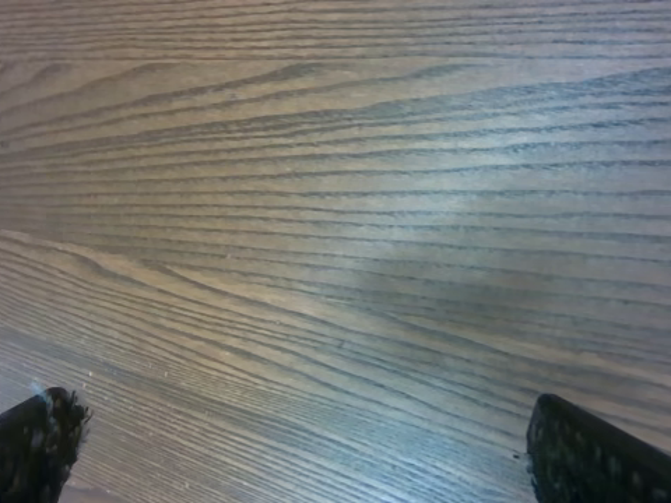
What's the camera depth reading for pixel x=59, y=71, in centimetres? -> The depth of pixel x=59, y=71 is 29.0 centimeters.
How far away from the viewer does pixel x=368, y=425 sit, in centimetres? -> Pixel x=368, y=425 lies at roughly 23.3 centimeters from the camera.
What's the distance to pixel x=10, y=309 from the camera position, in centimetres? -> Pixel x=10, y=309 sits 32.0 centimeters from the camera.
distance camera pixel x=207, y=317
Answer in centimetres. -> In this image, the depth of pixel x=207, y=317 is roughly 26.2 centimeters.
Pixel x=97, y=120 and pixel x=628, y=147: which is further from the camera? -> Between pixel x=97, y=120 and pixel x=628, y=147, the greater distance from the camera belongs to pixel x=97, y=120.
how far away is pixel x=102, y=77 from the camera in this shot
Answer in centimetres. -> In this image, the depth of pixel x=102, y=77 is roughly 27.8 centimeters.
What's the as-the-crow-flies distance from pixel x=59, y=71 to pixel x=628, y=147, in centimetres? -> distance from pixel x=59, y=71 to pixel x=628, y=147 is roughly 32.8 centimeters
